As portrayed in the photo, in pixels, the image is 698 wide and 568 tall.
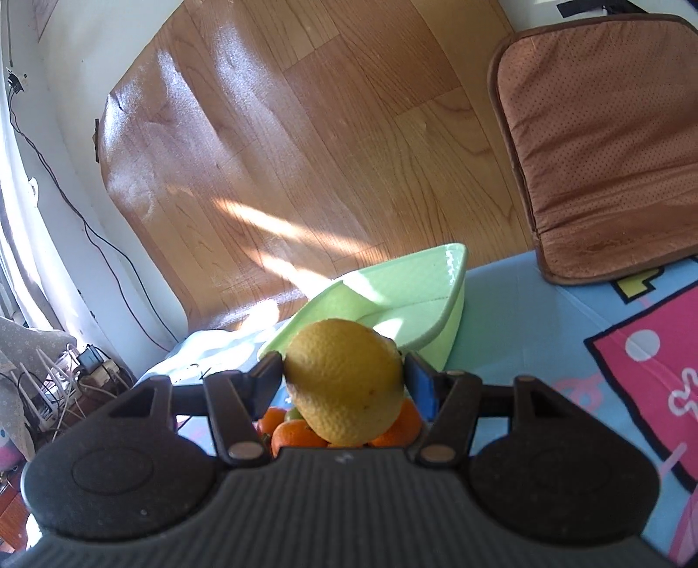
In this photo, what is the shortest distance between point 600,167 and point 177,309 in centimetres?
83.8

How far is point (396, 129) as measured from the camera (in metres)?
0.35

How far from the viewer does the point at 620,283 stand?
190 millimetres

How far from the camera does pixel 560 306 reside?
0.710 ft

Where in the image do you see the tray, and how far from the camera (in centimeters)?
(418, 288), 34.1 centimeters

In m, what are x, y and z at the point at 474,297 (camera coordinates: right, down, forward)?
(0.132, 0.017, 0.301)

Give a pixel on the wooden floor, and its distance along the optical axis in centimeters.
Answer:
(305, 130), 37.9 centimeters

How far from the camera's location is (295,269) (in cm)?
52.0

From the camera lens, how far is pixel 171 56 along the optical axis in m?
0.38

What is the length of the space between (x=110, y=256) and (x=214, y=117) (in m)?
0.51

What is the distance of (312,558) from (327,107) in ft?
1.32

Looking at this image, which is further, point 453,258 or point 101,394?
point 101,394

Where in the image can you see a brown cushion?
(606, 144)

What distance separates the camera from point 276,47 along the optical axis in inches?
13.02

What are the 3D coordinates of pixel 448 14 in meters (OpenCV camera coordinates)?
(0.114, -0.281, 0.244)

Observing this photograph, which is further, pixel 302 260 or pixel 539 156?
pixel 302 260

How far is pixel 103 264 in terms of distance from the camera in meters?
0.66

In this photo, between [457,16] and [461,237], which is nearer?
[457,16]

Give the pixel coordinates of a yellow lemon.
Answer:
(344,386)

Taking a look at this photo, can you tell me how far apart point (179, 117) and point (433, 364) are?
51.1 centimetres

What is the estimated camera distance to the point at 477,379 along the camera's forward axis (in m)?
0.09
